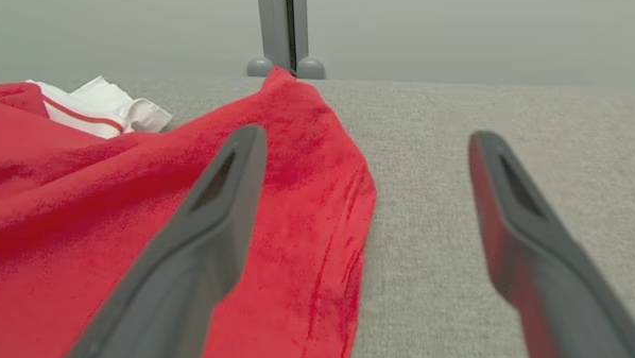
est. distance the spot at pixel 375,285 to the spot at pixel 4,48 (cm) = 75.3
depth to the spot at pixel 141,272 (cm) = 7.8
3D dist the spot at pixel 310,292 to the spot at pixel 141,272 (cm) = 16.7
